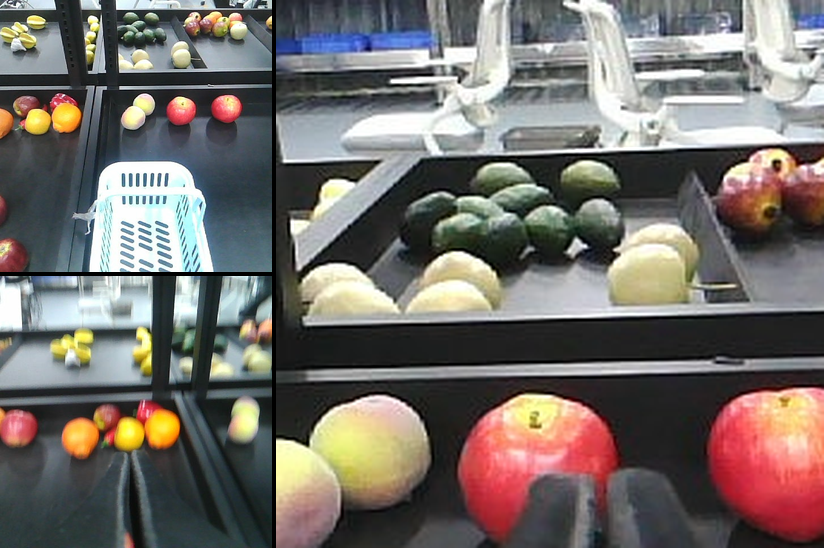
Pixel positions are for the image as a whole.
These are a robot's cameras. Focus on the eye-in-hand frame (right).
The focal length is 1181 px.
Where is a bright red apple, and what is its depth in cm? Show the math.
Position in the image: (538, 456)
Endpoints: (463, 492), (599, 417)
Size in pixels = √((599 − 463)² + (492 − 417)²) = 155 px
Actual size ≈ 9.5 cm
Depth = focal length × actual size / size in pixels = 1181 × 9.5 / 155 = 72.4 cm
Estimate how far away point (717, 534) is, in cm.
74.1
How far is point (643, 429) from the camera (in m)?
0.835
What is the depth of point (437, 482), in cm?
83.7
